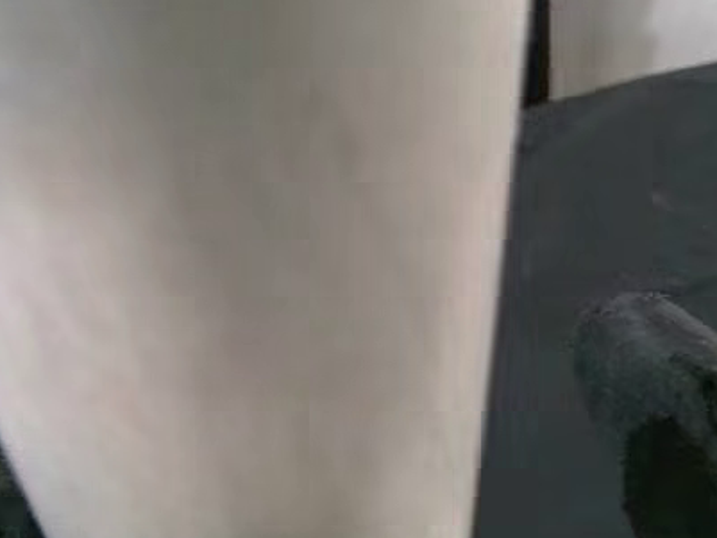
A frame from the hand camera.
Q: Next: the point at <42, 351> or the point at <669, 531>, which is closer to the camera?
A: It's the point at <42, 351>.
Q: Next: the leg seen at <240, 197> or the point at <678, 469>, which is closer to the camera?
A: It's the leg seen at <240, 197>.
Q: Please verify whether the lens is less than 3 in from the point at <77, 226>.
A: yes
